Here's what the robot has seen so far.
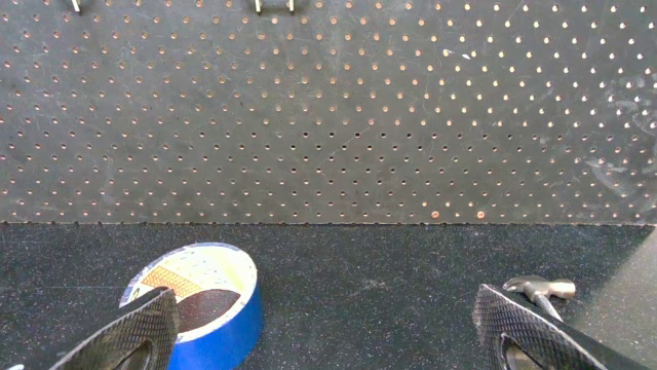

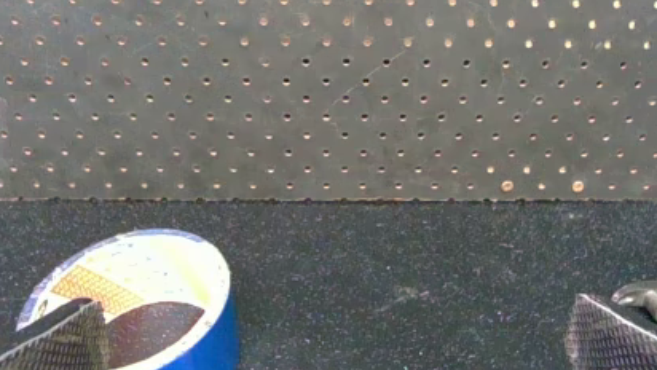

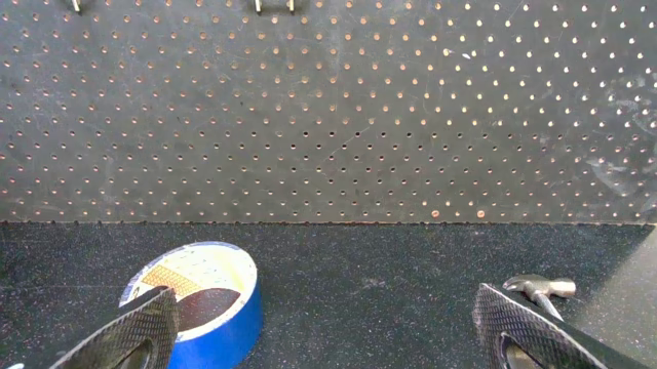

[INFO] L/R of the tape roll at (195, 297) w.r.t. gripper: Left.
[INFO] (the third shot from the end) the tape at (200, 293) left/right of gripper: Left.
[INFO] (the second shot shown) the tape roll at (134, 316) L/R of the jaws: Left.
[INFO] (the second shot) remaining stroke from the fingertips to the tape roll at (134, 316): 13.2 centimetres.
